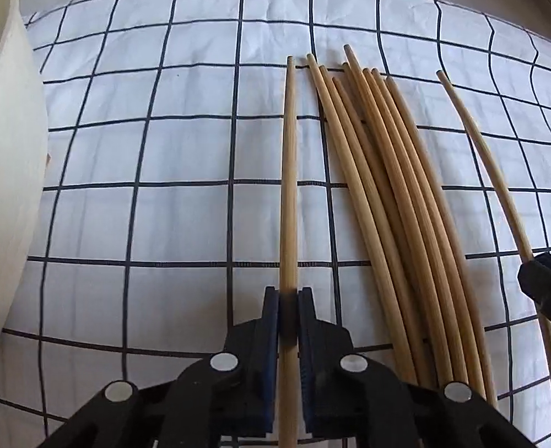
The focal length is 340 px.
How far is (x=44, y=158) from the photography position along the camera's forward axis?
143 mm

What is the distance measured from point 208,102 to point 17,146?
0.339 ft

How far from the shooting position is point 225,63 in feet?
0.601

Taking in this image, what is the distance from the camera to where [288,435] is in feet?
0.370

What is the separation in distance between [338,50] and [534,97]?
0.171 meters

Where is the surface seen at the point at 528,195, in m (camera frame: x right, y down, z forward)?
(0.160, -0.017, 0.169)

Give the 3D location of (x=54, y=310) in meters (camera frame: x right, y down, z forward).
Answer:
(-0.105, 0.042, 0.133)

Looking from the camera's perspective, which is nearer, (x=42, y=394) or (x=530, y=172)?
(x=42, y=394)

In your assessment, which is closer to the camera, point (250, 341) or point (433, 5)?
point (250, 341)

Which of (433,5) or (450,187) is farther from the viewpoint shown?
(433,5)

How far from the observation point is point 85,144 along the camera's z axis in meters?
0.162

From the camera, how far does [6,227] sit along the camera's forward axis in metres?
0.105

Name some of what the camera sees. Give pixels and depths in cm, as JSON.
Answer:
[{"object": "checked cloth", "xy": [177, 151], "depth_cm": 16.3}, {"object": "tub", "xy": [7, 173], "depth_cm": 10.1}]

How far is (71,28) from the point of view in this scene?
0.187 metres

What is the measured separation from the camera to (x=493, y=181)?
0.493 ft

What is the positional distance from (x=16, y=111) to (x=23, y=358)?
0.116m

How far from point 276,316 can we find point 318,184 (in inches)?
3.11

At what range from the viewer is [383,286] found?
0.143 metres
